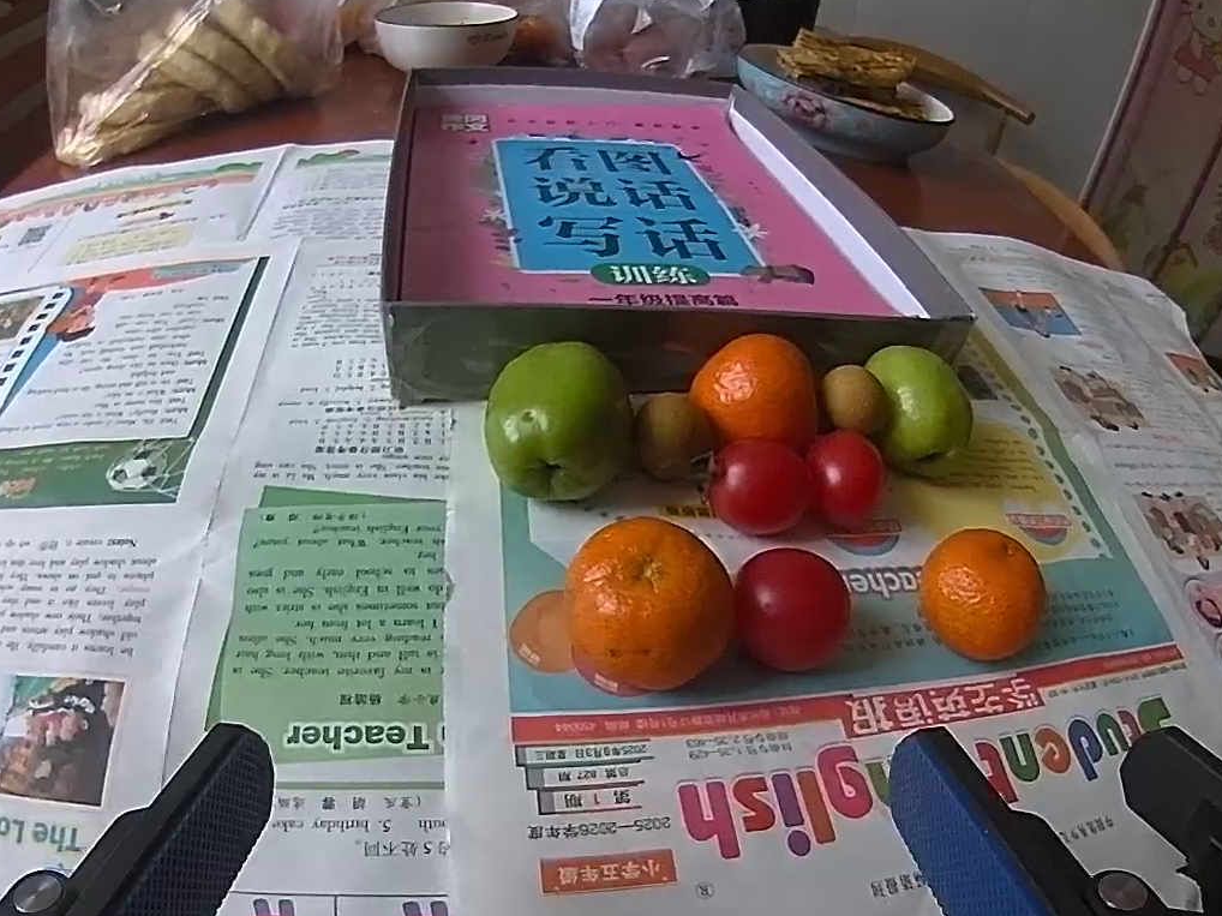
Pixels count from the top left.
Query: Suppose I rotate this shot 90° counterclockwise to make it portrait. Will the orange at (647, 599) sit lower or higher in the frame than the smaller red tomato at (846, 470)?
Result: lower
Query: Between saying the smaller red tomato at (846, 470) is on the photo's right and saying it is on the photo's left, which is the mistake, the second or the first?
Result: the second
